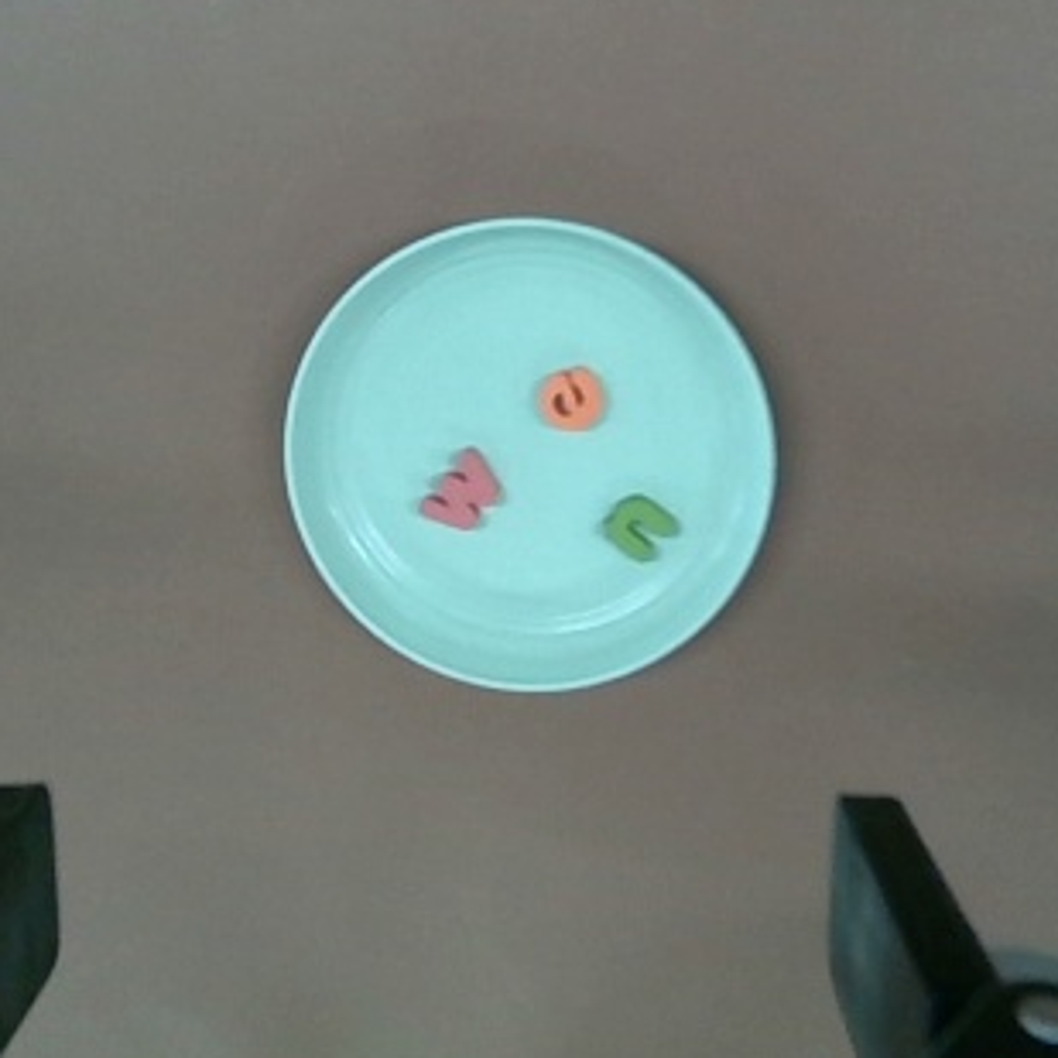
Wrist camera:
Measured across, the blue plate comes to 0.197 metres.
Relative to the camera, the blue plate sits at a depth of 0.564 metres.
